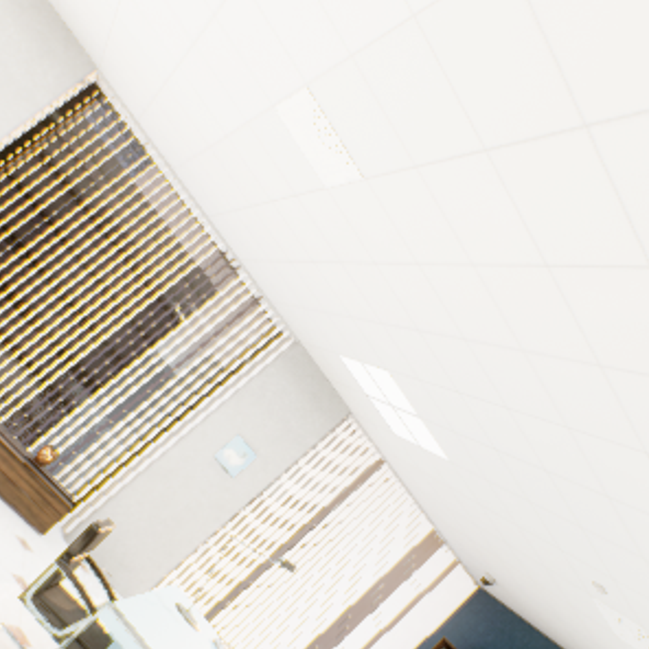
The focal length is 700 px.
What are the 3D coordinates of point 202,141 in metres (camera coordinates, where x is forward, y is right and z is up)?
(5.26, -0.88, 1.28)

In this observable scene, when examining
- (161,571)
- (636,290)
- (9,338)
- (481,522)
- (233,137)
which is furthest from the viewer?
(9,338)

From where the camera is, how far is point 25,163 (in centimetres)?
5797

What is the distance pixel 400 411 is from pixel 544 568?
5.68 feet

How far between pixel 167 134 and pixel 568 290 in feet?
13.5

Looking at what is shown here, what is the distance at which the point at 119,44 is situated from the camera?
17.5ft

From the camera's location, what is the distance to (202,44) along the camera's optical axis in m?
4.06

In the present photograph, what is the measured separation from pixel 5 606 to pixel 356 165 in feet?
11.1

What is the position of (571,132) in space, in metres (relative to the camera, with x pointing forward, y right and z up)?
(2.19, 0.73, 0.55)

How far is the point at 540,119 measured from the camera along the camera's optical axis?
2.27m

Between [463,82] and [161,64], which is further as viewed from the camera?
[161,64]

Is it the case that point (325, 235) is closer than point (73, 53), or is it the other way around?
point (325, 235)

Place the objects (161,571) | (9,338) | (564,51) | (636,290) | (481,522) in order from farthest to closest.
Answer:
(9,338) → (161,571) → (481,522) → (636,290) → (564,51)

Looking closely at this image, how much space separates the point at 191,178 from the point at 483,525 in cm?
399

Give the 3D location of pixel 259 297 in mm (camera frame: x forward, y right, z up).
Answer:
(7276, -669, 238)

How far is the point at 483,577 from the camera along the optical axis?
24.3 ft

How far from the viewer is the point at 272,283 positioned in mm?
6440

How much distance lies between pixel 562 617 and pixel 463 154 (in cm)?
498

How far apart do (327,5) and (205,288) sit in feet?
204

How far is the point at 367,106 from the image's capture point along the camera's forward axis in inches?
120

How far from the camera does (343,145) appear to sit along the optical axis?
347 centimetres

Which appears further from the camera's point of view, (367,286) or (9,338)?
(9,338)

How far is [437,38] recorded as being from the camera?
7.94 feet
